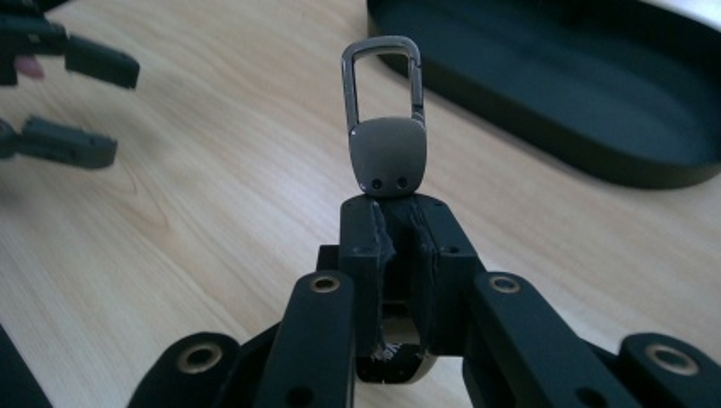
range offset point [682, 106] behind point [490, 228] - 4 cm
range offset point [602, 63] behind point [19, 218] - 5 cm
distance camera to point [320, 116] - 28 cm
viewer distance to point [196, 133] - 28 cm
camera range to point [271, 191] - 25 cm
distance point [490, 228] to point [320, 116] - 15 cm
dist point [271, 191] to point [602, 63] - 28 cm
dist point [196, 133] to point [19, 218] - 13 cm
